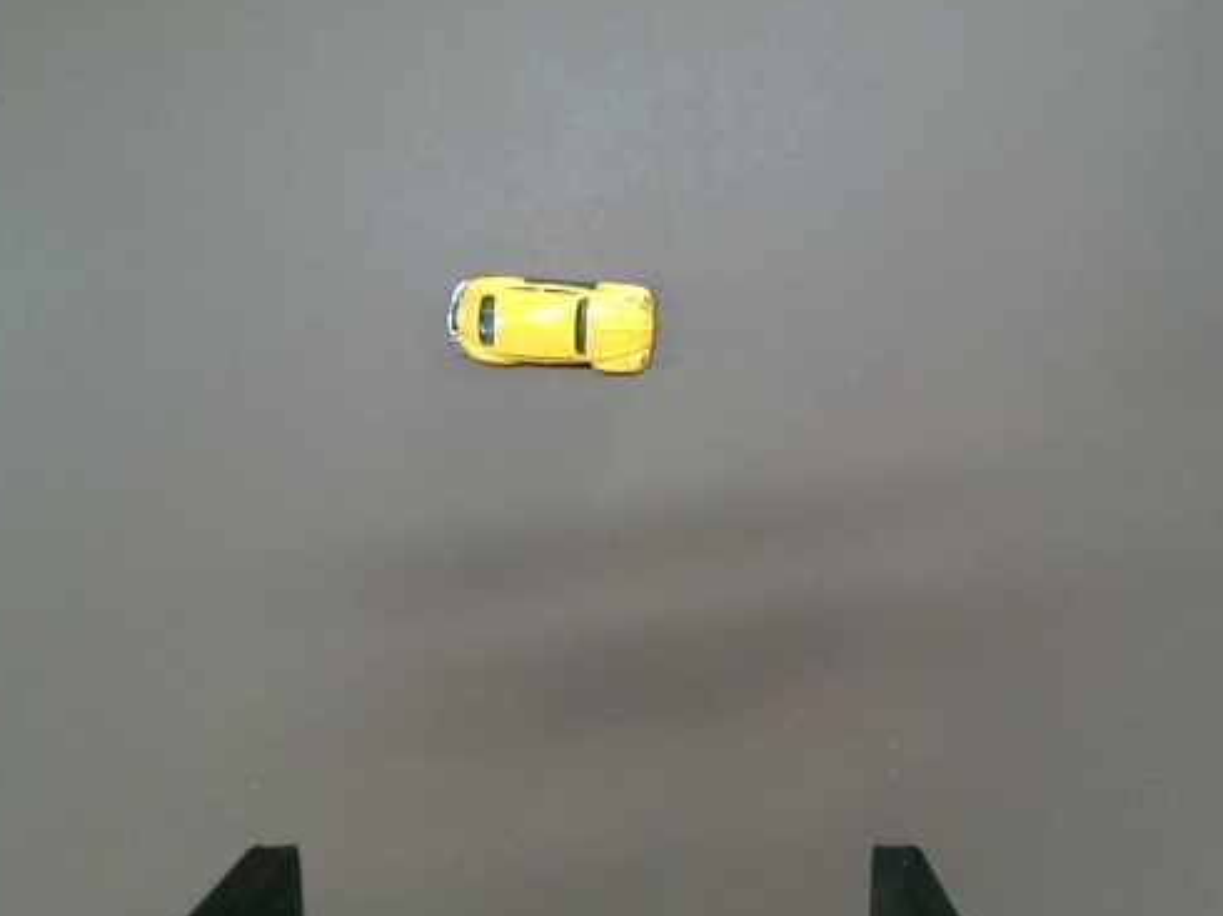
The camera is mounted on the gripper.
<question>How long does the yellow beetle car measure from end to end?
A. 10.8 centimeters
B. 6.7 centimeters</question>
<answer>A. 10.8 centimeters</answer>
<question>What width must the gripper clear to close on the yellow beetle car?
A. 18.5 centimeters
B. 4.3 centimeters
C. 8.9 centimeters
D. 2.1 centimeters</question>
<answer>B. 4.3 centimeters</answer>
